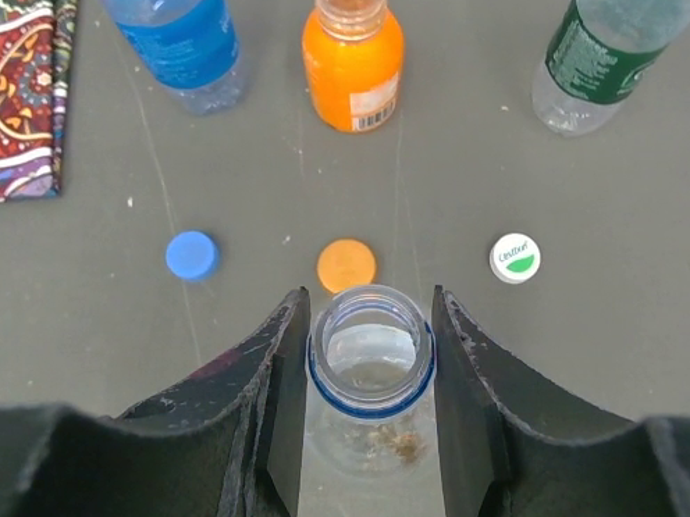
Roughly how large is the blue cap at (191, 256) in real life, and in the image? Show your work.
Physical span ≈ 3.5 cm
Opposite edges: (166, 256), (219, 256)
Span in pixels = 219 - 166 = 53 px
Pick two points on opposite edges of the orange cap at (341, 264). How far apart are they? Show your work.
Physical span ≈ 3.8 cm
Opposite edges: (317, 272), (373, 255)
Span in pixels = √((373 - 317)² + (272 - 255)²) = 59 px
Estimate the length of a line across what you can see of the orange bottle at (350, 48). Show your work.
Physical span ≈ 6.1 cm
Opposite edges: (302, 48), (402, 48)
Span in pixels = 402 - 302 = 100 px
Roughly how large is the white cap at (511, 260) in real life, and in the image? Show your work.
Physical span ≈ 3.5 cm
Opposite edges: (497, 275), (533, 240)
Span in pixels = √((533 - 497)² + (275 - 240)²) = 50 px
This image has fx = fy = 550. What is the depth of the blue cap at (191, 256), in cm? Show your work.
Depth = focal length × physical span / span in pixels = 550 × 3.5 / 53 = 36.3 cm
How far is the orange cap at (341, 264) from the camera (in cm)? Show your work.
Depth = focal length × physical span / span in pixels = 550 × 3.8 / 59 = 35.4 cm
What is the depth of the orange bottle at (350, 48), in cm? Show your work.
Depth = focal length × physical span / span in pixels = 550 × 6.1 / 100 = 33.5 cm
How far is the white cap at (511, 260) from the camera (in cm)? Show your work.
Depth = focal length × physical span / span in pixels = 550 × 3.5 / 50 = 38.5 cm
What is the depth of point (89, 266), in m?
0.362
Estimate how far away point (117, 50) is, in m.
0.413
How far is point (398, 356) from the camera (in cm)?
14.5
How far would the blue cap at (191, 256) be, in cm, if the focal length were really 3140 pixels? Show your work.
Depth = focal length × physical span / span in pixels = 3140 × 3.5 / 53 = 207.4 cm
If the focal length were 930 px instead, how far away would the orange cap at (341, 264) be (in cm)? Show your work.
Depth = focal length × physical span / span in pixels = 930 × 3.8 / 59 = 59.9 cm
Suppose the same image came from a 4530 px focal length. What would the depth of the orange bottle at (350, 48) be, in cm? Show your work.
Depth = focal length × physical span / span in pixels = 4530 × 6.1 / 100 = 276.3 cm
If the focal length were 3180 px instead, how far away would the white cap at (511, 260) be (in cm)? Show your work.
Depth = focal length × physical span / span in pixels = 3180 × 3.5 / 50 = 222.6 cm
